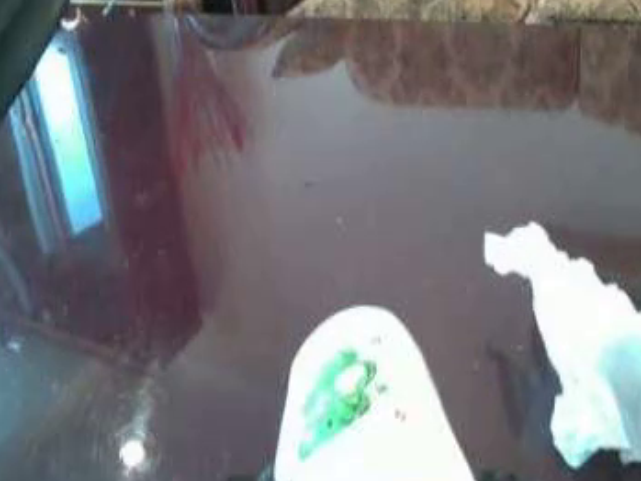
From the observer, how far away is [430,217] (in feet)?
1.49

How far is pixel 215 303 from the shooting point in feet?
1.29

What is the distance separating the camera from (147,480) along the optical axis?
0.28 meters

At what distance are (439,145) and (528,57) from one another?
236 mm

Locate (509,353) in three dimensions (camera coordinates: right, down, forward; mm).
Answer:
(105, 47, 326)

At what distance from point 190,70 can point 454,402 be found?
59.8 cm

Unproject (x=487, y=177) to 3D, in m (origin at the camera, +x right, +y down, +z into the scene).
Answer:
(0.139, -0.039, 0.496)

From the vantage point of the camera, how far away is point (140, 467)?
29.1cm

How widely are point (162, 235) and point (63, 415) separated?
16.3cm

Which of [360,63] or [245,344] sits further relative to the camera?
[360,63]

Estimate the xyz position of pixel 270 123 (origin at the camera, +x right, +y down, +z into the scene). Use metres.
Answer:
(-0.051, -0.091, 0.636)

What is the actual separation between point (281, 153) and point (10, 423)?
316 millimetres

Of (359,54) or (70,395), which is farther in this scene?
(359,54)

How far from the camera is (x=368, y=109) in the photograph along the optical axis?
641 mm

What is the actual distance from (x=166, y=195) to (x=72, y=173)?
4.53 inches

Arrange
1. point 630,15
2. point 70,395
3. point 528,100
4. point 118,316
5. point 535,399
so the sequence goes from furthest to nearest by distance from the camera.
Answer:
point 630,15 > point 528,100 > point 118,316 > point 70,395 > point 535,399

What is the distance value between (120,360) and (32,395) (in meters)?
0.05

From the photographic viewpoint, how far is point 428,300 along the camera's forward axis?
0.37 metres

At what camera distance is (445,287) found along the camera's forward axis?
0.38 m

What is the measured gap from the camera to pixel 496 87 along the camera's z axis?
0.66 metres

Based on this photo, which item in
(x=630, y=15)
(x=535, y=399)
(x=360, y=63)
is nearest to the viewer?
(x=535, y=399)

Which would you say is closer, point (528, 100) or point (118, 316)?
point (118, 316)

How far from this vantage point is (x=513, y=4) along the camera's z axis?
3.860 ft
